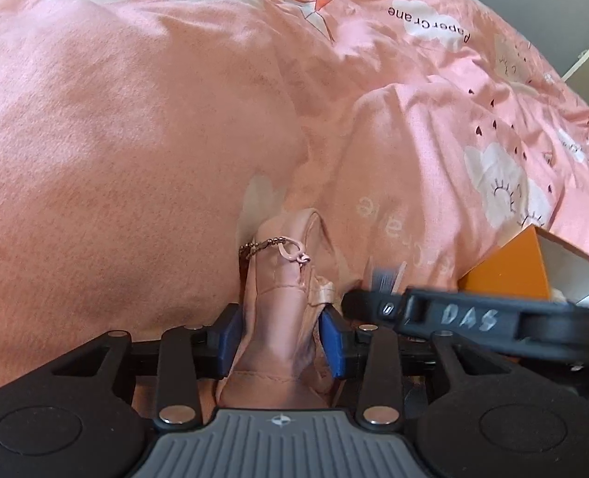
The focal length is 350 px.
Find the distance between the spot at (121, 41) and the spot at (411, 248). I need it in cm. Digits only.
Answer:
26.3
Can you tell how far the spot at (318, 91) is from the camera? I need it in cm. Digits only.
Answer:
28.9
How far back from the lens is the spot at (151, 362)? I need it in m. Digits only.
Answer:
0.086
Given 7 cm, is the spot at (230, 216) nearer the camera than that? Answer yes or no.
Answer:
No
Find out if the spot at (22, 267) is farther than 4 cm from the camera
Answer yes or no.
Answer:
Yes
